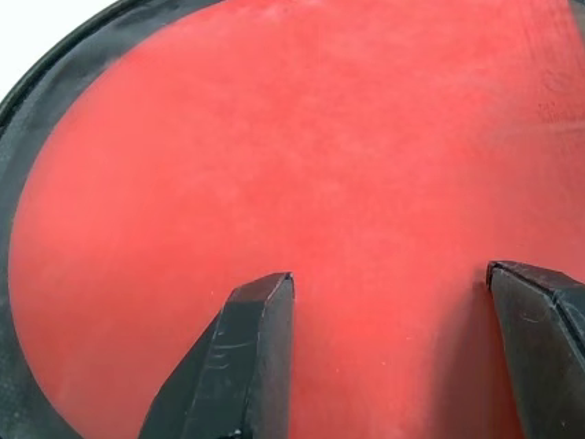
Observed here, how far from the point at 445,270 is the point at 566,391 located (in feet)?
0.153

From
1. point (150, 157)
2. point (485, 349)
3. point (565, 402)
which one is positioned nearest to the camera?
point (565, 402)

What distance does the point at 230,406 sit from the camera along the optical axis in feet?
0.213

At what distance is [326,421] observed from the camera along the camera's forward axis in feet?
0.317

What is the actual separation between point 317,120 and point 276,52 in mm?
29

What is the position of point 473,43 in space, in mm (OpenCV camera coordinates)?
(49, -48, 144)

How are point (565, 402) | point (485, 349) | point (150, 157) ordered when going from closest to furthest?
point (565, 402)
point (485, 349)
point (150, 157)

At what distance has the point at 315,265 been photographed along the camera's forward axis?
11.6cm

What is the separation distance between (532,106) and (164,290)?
97mm

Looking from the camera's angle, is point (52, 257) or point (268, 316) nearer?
point (268, 316)

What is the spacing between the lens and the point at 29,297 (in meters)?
0.123

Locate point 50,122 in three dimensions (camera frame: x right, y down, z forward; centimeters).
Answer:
(-6.6, -2.7, 15.4)

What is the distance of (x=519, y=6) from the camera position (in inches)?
5.84

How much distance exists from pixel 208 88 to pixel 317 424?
0.096 m

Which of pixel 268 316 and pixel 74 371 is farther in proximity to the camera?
pixel 74 371

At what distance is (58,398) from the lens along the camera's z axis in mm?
109

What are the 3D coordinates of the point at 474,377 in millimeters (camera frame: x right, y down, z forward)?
(34, 30, 98)

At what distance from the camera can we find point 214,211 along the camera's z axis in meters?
0.129

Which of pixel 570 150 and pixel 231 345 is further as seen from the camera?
pixel 570 150

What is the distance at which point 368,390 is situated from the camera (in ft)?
0.327

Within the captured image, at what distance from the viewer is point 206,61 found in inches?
6.24

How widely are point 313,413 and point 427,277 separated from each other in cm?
3.7
